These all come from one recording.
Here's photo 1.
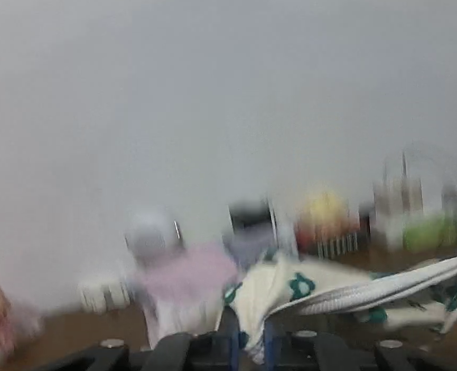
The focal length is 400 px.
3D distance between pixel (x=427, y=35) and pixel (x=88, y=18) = 23 in
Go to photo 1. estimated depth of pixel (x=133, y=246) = 23 in
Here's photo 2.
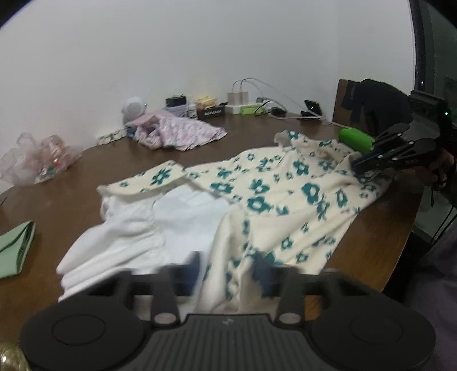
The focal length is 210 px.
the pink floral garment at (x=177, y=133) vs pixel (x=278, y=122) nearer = the pink floral garment at (x=177, y=133)
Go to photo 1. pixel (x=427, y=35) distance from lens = 25 in
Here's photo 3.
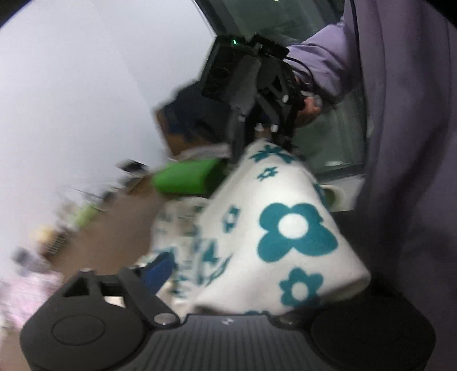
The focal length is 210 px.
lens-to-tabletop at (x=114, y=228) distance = 16 in
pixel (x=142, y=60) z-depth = 37 in
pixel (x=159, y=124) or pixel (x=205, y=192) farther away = pixel (x=159, y=124)
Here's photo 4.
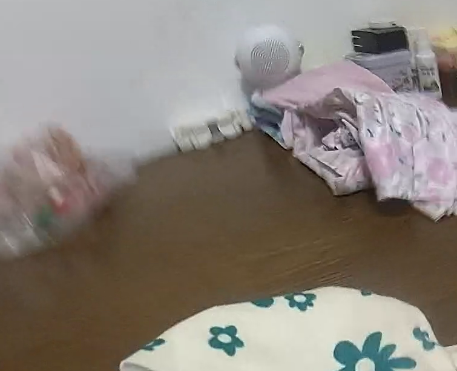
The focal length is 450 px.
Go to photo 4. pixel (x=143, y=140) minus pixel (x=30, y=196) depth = 6 in
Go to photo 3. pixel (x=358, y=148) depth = 45 in
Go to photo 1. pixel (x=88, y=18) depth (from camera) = 22 in
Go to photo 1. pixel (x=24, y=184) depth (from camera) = 23 in
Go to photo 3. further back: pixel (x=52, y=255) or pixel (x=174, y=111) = pixel (x=174, y=111)
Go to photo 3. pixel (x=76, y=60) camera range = 26 in
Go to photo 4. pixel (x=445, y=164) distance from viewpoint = 13 in
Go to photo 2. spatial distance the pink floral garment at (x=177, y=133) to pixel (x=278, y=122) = 13 in
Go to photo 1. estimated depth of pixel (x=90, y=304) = 22 in
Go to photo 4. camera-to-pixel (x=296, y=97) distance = 18 in
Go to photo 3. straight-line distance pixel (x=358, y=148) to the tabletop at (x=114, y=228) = 53 in
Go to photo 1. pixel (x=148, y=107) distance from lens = 23 in
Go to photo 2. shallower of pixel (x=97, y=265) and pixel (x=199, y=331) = pixel (x=199, y=331)
